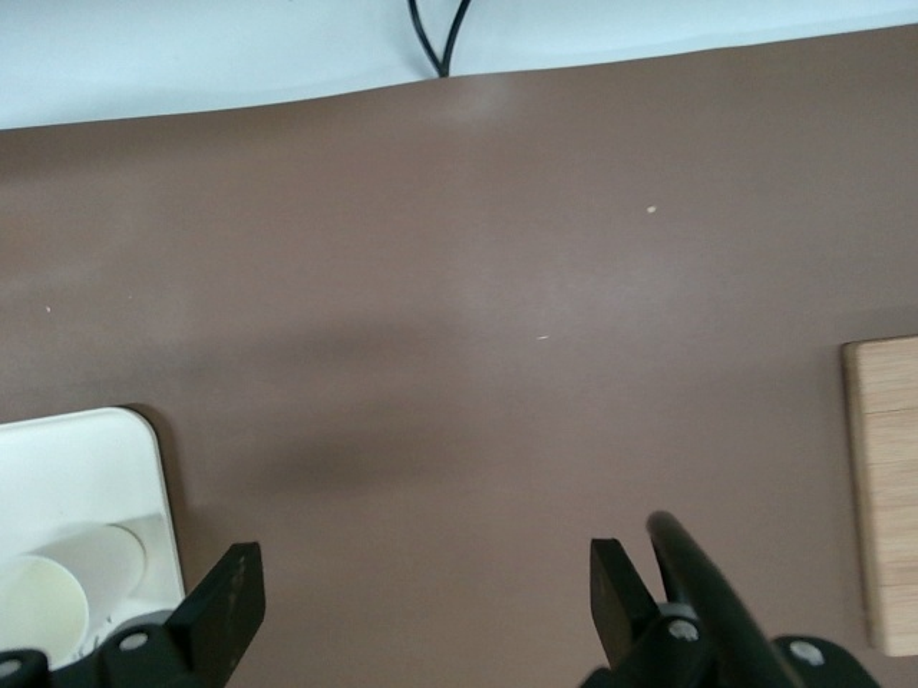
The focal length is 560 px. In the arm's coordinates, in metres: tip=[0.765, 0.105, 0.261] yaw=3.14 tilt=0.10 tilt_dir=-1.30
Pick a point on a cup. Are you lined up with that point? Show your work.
Cup: pixel (36, 604)
Spot straight below the gripper: (455, 418)
Error right in the picture ≈ -0.275 m
Error up in the picture ≈ -0.108 m
Picture right, in the arm's axes = (cos(yaw), sin(yaw)) = (cos(3.14), sin(3.14)) = (-1.000, 0.002)
Picture up, in the arm's axes = (-sin(yaw), cos(yaw)) = (-0.002, -1.000)
Move = error right × picture right + error up × picture up = -0.275 × (-1.000, 0.002) + (-0.108) × (-0.002, -1.000) = (0.275, 0.107) m
Target = tip + move = (0.765, 0.105) + (0.275, 0.107) = (1.040, 0.212) m
Length of the move = √(0.275² + 0.107²) = 0.295 m
Lined up (within 0.02 m)? 0.295 ≥ 0.02, so no
